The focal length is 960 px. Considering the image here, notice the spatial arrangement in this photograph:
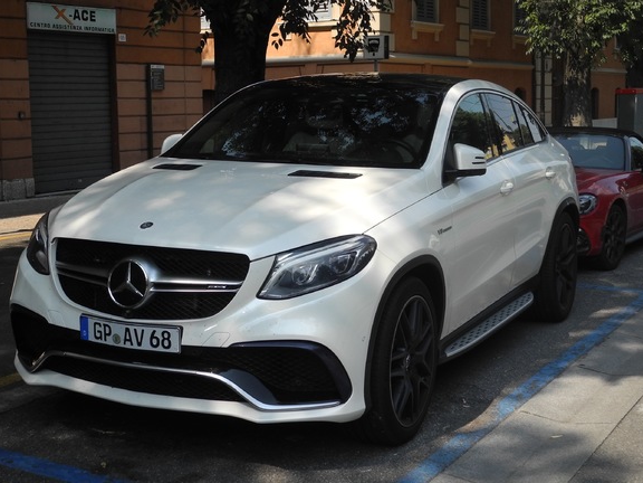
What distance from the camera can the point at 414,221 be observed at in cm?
457

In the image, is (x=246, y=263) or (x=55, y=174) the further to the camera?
(x=55, y=174)

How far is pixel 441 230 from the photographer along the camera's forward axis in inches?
190

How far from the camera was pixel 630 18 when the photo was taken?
20721mm

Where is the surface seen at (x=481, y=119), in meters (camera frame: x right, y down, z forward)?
(1.00, -0.76, 5.97)

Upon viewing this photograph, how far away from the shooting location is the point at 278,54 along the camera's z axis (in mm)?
23264

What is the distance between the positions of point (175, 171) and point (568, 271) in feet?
10.8

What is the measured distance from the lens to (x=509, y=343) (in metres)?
6.48

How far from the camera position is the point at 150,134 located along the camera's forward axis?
57.2 feet

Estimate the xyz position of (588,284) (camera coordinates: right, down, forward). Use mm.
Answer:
(2405, 387, 8613)

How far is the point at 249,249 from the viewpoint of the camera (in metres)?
3.99

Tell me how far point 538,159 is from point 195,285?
11.1 ft

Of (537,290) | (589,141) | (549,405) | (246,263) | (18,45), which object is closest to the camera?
(246,263)

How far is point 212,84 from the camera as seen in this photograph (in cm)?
2505

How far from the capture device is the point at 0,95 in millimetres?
14455

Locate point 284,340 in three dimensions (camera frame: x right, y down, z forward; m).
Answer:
(-0.15, 0.40, 3.94)

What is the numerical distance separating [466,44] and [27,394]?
22.1 meters

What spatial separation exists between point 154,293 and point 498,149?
9.36ft

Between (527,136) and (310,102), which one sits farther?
(527,136)

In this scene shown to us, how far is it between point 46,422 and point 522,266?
3.08 meters

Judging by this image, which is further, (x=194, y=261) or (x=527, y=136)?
(x=527, y=136)

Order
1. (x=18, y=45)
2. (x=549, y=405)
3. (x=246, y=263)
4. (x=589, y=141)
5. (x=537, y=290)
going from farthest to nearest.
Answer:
1. (x=18, y=45)
2. (x=589, y=141)
3. (x=537, y=290)
4. (x=549, y=405)
5. (x=246, y=263)

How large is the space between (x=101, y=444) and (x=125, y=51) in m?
13.3
